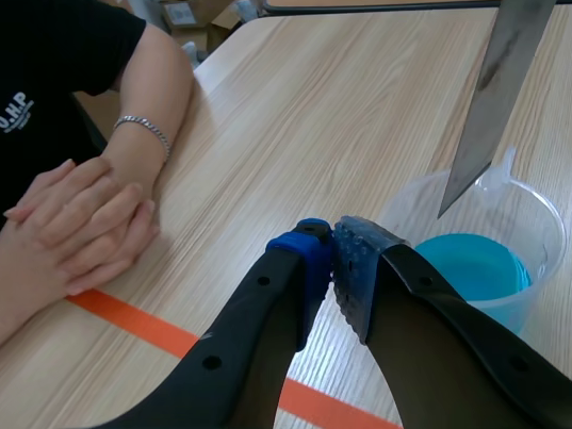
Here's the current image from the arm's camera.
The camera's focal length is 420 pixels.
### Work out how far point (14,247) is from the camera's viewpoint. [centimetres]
35.2 centimetres.

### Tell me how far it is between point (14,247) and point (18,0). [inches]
12.4 inches.

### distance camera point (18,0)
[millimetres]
487 millimetres.

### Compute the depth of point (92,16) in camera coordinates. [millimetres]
531 millimetres.

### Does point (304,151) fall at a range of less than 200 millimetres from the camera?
No.

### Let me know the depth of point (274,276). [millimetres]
89 millimetres.

